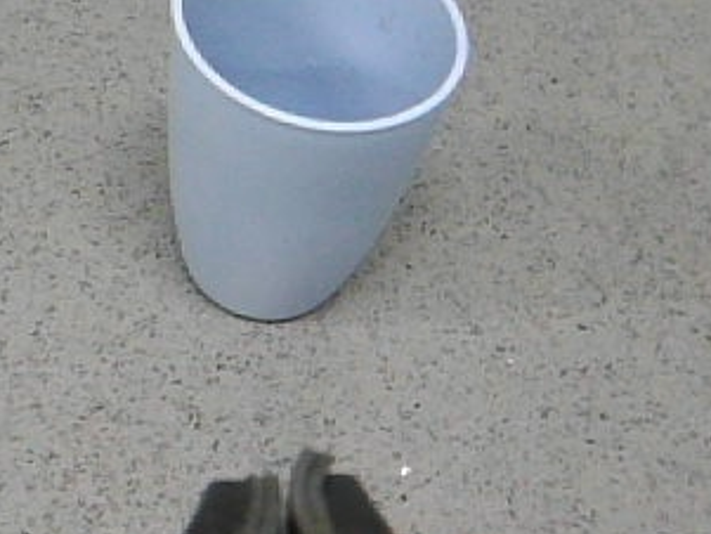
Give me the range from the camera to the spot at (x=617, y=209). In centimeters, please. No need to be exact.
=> ~43 centimeters
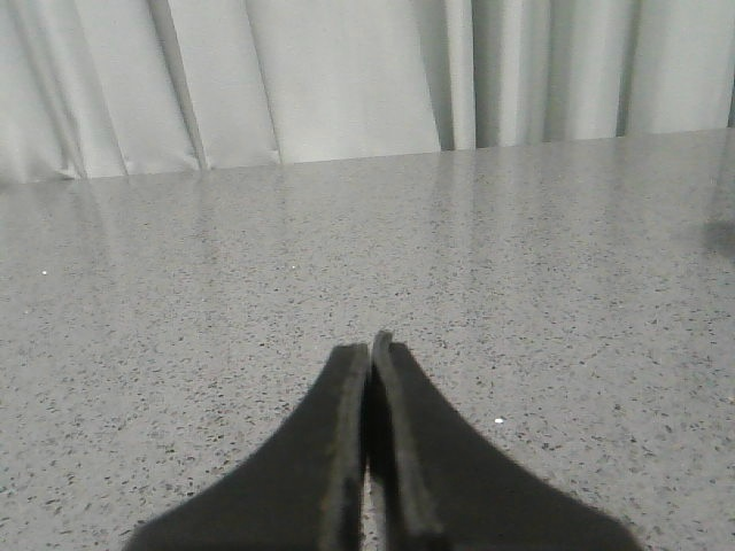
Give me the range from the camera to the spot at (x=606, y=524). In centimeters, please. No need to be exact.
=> ~6 centimeters
